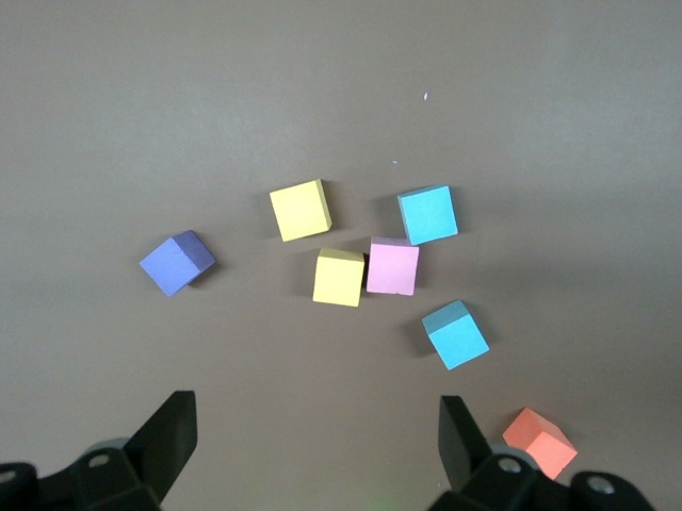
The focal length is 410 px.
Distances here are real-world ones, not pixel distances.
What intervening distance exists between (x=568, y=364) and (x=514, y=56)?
437mm

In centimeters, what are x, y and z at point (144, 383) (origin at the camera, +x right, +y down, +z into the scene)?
(-31.3, 19.4, 64.3)

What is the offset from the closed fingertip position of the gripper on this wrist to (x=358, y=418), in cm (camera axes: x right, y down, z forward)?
(3.2, 18.5, 47.6)

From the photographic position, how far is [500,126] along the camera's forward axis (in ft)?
1.763

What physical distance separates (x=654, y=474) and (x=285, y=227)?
683 millimetres

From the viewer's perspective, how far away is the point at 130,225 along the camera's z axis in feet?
1.927

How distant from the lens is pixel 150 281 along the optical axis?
0.605 metres

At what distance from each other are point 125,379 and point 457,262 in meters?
0.539

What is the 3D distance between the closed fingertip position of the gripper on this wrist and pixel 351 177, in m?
0.433

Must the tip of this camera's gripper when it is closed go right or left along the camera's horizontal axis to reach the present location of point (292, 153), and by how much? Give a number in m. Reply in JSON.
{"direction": "left", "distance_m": 0.059}

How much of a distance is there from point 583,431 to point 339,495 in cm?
39.8

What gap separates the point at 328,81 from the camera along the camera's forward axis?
534mm

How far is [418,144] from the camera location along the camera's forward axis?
1.794 feet

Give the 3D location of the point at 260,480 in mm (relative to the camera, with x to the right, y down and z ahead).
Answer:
(-138, 363, 674)

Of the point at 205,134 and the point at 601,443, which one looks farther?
the point at 601,443

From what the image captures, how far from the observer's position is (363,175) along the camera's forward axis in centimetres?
55.9

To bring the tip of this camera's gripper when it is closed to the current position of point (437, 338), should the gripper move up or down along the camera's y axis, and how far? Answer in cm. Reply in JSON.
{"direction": "down", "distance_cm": 4.0}

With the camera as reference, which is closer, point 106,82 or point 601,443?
point 106,82

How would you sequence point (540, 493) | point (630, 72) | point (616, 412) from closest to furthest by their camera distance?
point (540, 493) < point (630, 72) < point (616, 412)

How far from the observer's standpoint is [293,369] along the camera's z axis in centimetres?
62.7

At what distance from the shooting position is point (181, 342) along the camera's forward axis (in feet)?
2.049

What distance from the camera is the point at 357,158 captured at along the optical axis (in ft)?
1.818

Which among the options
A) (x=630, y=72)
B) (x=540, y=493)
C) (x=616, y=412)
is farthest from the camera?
(x=616, y=412)

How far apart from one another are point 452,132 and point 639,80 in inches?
9.47

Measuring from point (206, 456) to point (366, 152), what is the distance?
1.774 feet

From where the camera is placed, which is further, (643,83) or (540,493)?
(643,83)

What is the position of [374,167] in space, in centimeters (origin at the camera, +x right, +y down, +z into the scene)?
(4.1, -12.5, 55.6)
